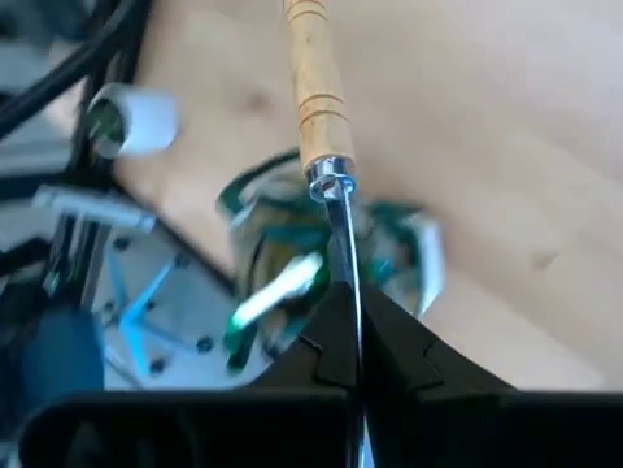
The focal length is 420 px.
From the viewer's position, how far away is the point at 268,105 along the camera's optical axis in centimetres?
47.4

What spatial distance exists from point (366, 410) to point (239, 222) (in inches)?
10.94

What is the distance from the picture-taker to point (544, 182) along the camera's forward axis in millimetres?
353

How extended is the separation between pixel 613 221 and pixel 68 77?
58.3 centimetres

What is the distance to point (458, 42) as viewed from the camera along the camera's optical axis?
14.24 inches

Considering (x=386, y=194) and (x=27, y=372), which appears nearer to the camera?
(x=386, y=194)

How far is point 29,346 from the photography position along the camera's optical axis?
5.028 ft

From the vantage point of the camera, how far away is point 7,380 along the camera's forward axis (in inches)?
61.59

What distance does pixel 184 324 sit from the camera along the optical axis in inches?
74.25

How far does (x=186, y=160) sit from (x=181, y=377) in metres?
1.698

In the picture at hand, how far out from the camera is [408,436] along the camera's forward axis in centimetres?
6.4

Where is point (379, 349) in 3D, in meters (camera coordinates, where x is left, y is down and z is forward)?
(-0.012, 0.021, 0.077)

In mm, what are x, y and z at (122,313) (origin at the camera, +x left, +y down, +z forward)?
(812, 343, 1820)

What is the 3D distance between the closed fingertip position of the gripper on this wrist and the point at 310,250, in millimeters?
233

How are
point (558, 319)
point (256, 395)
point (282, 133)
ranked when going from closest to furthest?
point (256, 395)
point (558, 319)
point (282, 133)

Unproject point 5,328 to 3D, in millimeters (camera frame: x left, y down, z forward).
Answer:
(1126, 346, 1558)

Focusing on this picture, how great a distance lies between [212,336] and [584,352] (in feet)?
5.353

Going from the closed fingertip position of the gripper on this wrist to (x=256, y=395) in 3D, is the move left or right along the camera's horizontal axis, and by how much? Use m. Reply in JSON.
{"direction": "left", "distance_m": 0.017}

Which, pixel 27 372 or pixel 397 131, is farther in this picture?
pixel 27 372

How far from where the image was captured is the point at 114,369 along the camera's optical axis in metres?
2.275

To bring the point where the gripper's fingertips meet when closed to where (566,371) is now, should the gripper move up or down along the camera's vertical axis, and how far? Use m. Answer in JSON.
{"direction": "down", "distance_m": 0.107}

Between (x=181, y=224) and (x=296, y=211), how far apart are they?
29.3cm

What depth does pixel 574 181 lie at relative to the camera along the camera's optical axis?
342mm

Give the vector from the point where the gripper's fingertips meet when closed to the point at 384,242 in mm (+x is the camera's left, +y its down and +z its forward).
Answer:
(-43, -11, 208)

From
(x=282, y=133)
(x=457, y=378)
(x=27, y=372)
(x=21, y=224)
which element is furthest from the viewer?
(x=21, y=224)

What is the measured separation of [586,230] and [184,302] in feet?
5.661

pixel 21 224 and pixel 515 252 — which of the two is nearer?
pixel 515 252
